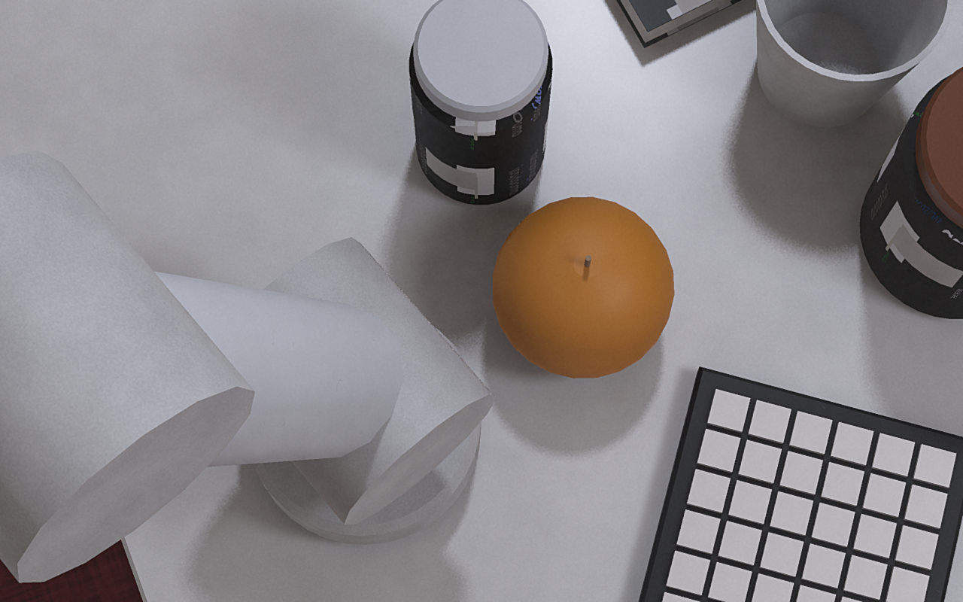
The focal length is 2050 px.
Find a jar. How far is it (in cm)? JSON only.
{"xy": [481, 97], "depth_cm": 84.6}
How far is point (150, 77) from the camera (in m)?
0.983
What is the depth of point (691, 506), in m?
0.915
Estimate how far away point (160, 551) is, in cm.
92.4
